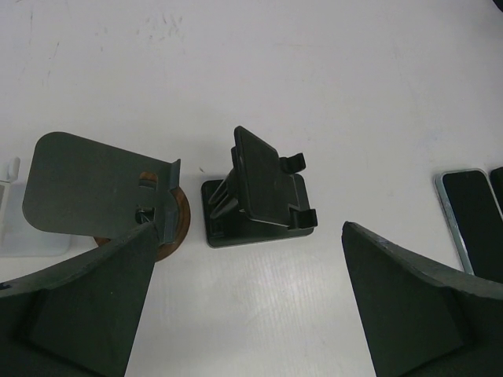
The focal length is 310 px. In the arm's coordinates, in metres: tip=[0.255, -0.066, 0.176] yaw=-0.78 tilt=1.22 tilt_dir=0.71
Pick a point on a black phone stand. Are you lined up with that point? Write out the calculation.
Black phone stand: pixel (259, 204)
Where the gripper would land, going straight down: (216, 264)
Gap right in the picture ≈ 0.017 m
Gap up in the picture ≈ 0.030 m
Picture right, in the arm's axes = (cos(yaw), sin(yaw)) = (cos(-0.78), sin(-0.78)) = (0.711, -0.703)
Picture up, in the arm's axes = (-sin(yaw), cos(yaw)) = (0.703, 0.711)
Move = gap right × picture right + gap up × picture up = 0.017 × (0.711, -0.703) + 0.030 × (0.703, 0.711) = (0.033, 0.009) m
Goal = tip + move = (0.255, -0.066) + (0.033, 0.009) = (0.288, -0.057) m
Distance to move = √(0.033² + 0.009²) = 0.034 m
Lined up (within 0.02 m)? 0.034 ≥ 0.02, so no
